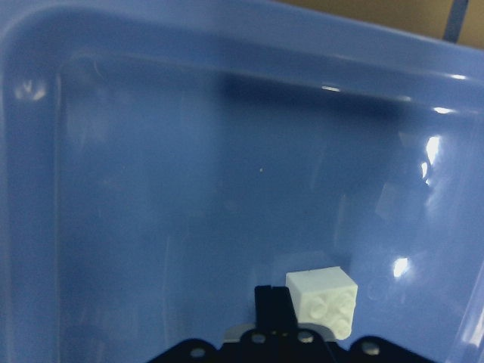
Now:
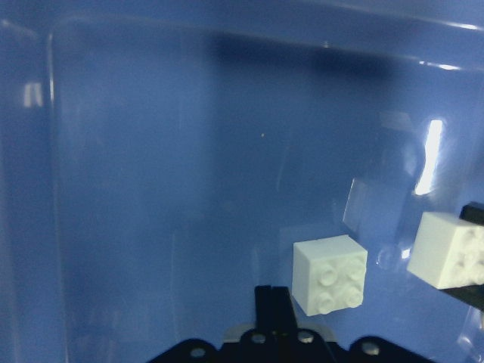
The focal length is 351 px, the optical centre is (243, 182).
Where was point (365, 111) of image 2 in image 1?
[361, 149]
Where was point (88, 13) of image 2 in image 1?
[99, 50]
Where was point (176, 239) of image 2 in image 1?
[172, 266]
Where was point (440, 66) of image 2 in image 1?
[435, 108]
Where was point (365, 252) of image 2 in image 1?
[355, 286]
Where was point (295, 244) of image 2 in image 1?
[288, 275]
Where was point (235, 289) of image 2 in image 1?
[227, 316]
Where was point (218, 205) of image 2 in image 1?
[214, 235]
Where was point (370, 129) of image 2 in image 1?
[366, 166]
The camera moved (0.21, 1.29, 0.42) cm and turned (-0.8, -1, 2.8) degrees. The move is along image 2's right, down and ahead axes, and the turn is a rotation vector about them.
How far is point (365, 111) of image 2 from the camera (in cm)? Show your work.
In image 1: (361, 149)
Lens distortion: small
Without the rotation = (361, 149) rotated by (0.8, 1, -2.8) degrees = (366, 138)
Disparity in y = 138 − 111 = 27 px
Pixels from centre = 138 − 182 = -44 px
Depth = (focal length × move down − pixels from centre × move ahead) / disparity = (351 × 1.29 − (-44) × 0.42) / 27 = (452.79 − (-18.48)) / 27 = 471.27 / 27 = 17.5 cm
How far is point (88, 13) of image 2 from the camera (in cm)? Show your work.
In image 1: (99, 50)
Lens distortion: small
Without the rotation = (99, 50) rotated by (0.8, 1, -2.8) degrees = (99, 52)
Disparity in y = 52 − 13 = 39 px
Pixels from centre = 52 − 182 = -130 px
Depth = (focal length × move down − pixels from centre × move ahead) / disparity = (351 × 1.29 − (-130) × 0.42) / 39 = (452.79 − (-54.6)) / 39 = 507.39 / 39 = 13.0 cm
